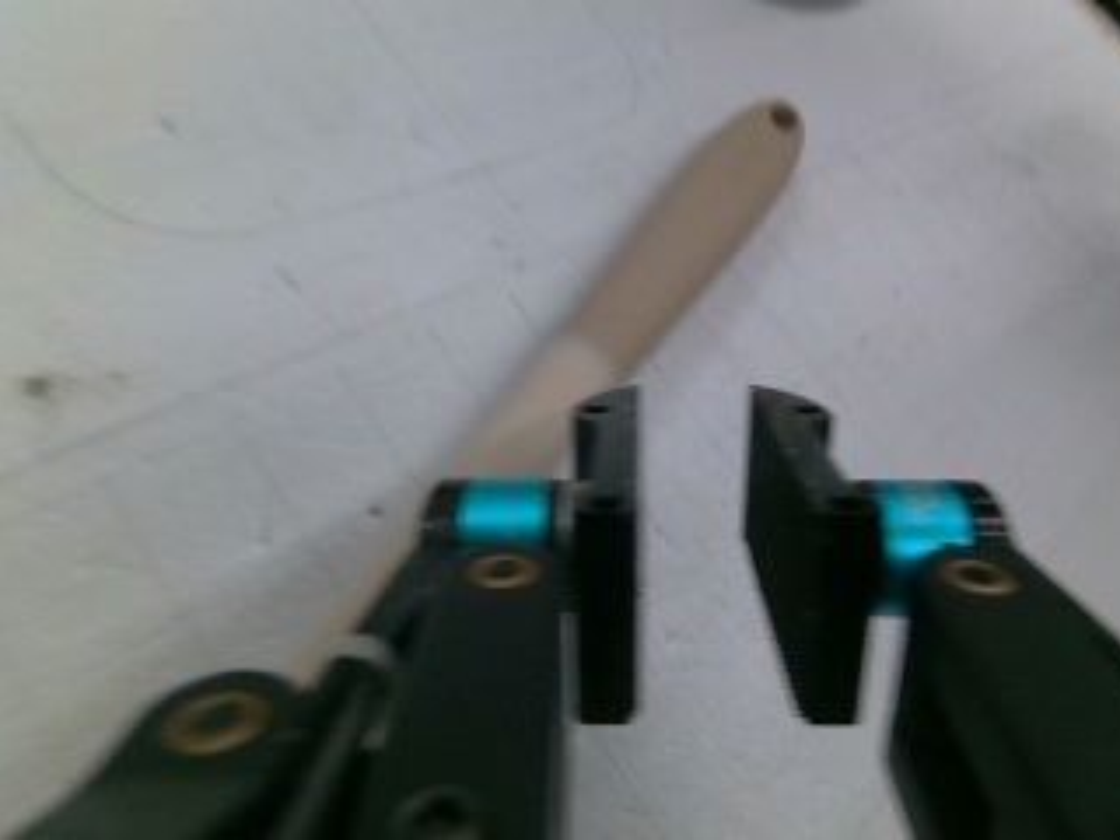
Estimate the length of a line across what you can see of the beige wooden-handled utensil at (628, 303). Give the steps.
Actual size ≈ 1.8 cm
Opposite edges: (599, 280), (662, 331)
Apparent size = √((662 - 599)² + (331 - 280)²) = 81 px
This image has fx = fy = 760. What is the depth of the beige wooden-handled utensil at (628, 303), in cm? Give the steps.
Depth = focal length × actual size / apparent size = 760 × 1.8 / 81 = 16.9 cm
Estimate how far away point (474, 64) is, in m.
0.185
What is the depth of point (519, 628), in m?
0.062
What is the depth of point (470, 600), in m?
0.066
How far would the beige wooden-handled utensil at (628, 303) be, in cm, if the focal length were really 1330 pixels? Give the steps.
Depth = focal length × actual size / apparent size = 1330 × 1.8 / 81 = 29.6 cm
